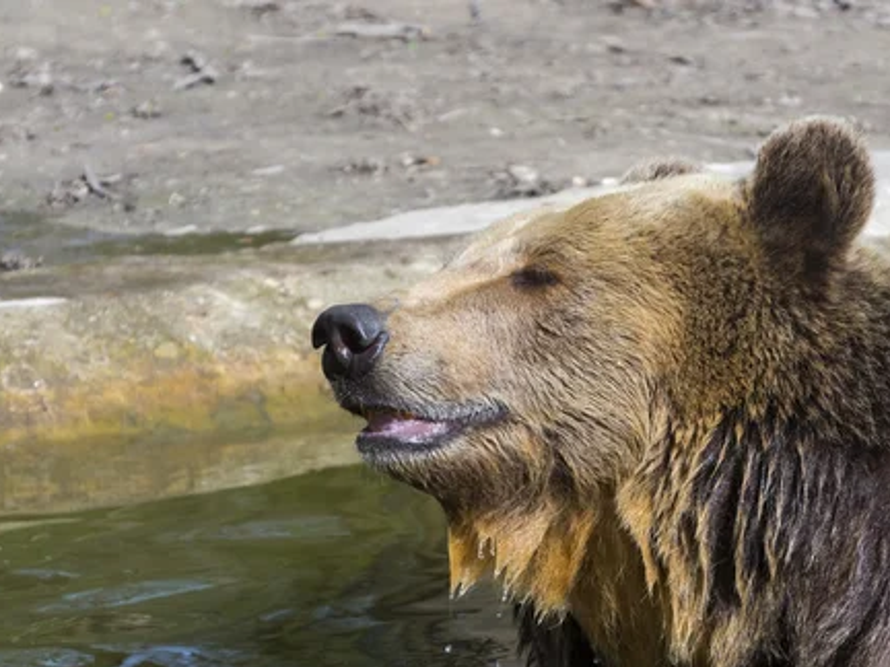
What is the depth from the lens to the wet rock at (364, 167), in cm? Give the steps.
Opposite edges: (340, 168), (389, 168)
Real size across the line of sight ≈ 29.0 cm
Size in the image = 389 − 340 = 49 px
Focal length ≈ 1980 px
Depth = focal length × real size / size in the image = 1980 × 29.0 / 49 = 1171.8 cm
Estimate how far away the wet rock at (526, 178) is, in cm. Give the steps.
Opposite edges: (494, 186), (559, 184)
Real size across the line of sight ≈ 35.9 cm
Size in the image = √((559 − 494)² + (186 − 184)²) = 65 px
Depth = focal length × real size / size in the image = 1980 × 35.9 / 65 = 1093.6 cm
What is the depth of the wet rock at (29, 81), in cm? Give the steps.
Opposite edges: (8, 81), (56, 81)
Real size across the line of sight ≈ 34.9 cm
Size in the image = 56 − 8 = 48 px
Depth = focal length × real size / size in the image = 1980 × 34.9 / 48 = 1439.6 cm
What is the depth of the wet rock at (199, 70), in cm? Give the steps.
Opposite edges: (176, 82), (216, 81)
Real size across the line of sight ≈ 29.6 cm
Size in the image = √((216 − 176)² + (82 − 81)²) = 40 px
Depth = focal length × real size / size in the image = 1980 × 29.6 / 40 = 1465.2 cm
